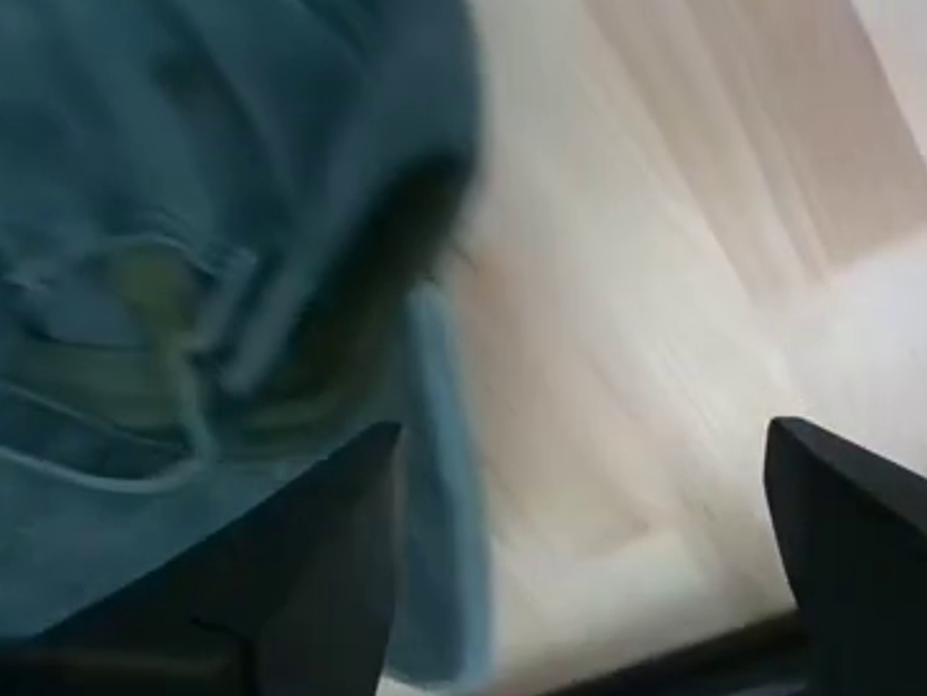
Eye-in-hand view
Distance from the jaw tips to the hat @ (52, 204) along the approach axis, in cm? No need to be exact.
8 centimetres

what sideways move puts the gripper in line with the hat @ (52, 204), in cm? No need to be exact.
left by 12 centimetres

